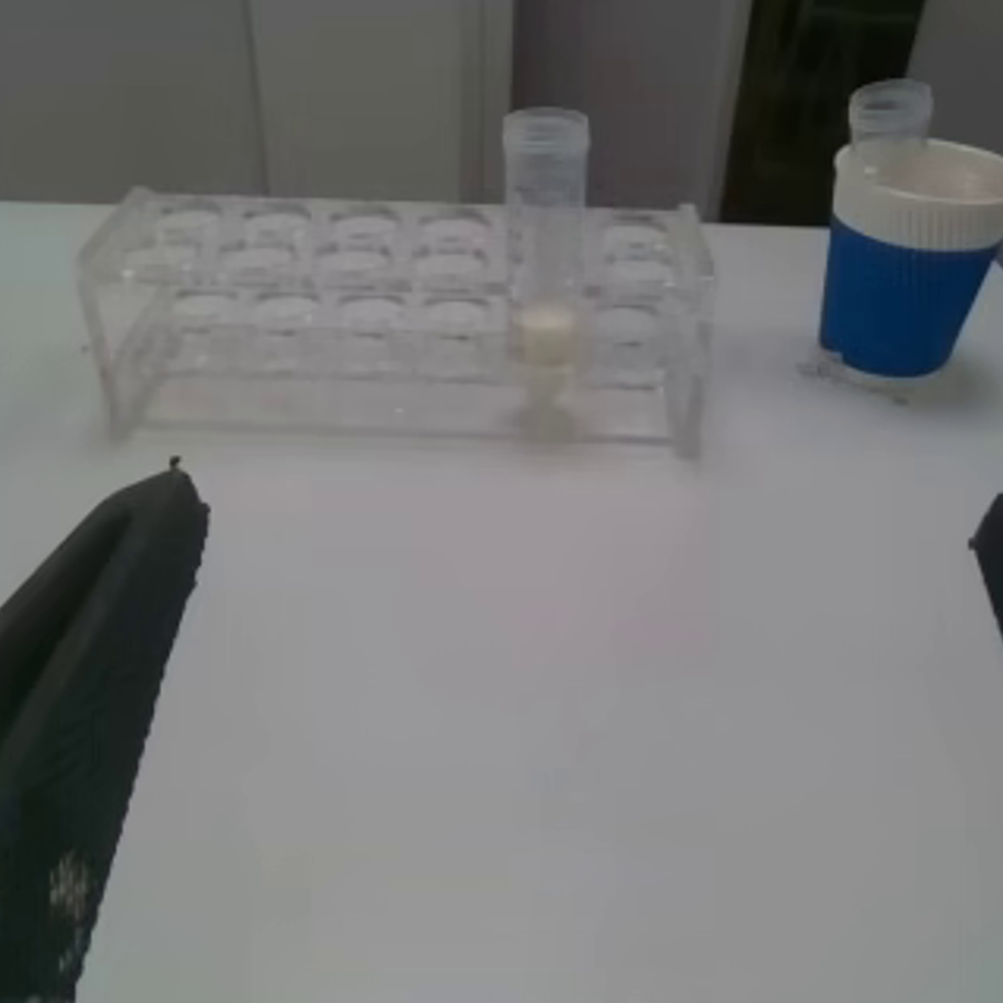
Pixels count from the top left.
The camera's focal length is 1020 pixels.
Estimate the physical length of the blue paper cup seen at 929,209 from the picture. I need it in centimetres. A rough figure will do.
It's about 10 centimetres long.
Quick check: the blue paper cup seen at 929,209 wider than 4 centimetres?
yes
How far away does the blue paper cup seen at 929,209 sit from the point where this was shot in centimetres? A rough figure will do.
Estimated at 40 centimetres.
